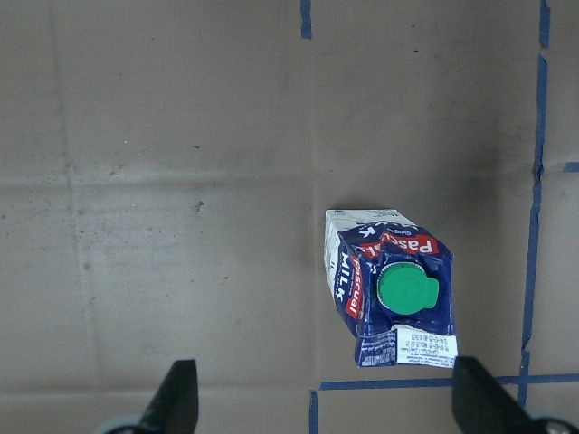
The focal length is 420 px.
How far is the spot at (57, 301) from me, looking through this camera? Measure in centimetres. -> 45.8 centimetres.
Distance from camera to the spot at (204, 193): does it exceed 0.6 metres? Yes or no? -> No.
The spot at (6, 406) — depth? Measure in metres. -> 0.478 metres.
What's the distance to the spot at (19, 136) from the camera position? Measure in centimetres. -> 43.1 centimetres.
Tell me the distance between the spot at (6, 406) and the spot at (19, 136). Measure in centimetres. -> 31.1 centimetres.
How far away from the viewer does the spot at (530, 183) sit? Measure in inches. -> 17.4 inches.
